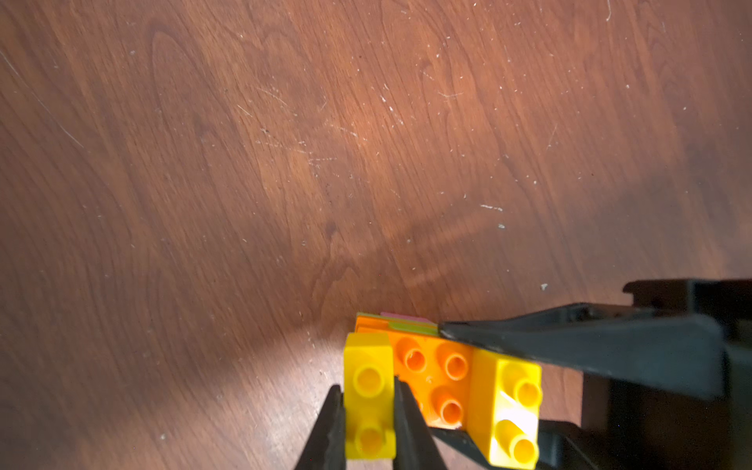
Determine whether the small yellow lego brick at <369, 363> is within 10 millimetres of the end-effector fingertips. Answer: no
